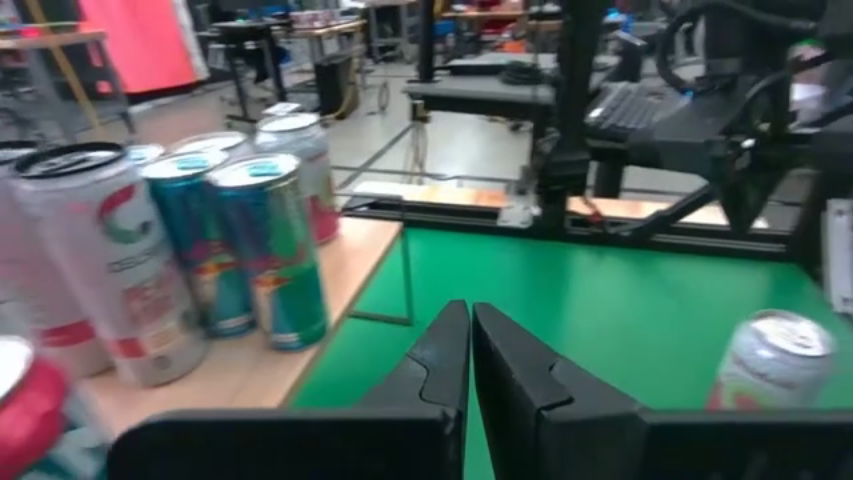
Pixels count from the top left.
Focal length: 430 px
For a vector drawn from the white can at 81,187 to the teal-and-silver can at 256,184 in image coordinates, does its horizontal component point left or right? Right.
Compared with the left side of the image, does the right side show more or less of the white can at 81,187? Less.
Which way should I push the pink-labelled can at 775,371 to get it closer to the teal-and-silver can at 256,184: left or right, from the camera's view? Left.
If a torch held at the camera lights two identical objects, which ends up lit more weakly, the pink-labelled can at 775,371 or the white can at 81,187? The pink-labelled can.
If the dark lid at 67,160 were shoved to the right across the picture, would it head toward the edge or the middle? The middle.
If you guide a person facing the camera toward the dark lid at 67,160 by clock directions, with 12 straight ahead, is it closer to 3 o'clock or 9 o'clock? 3 o'clock.
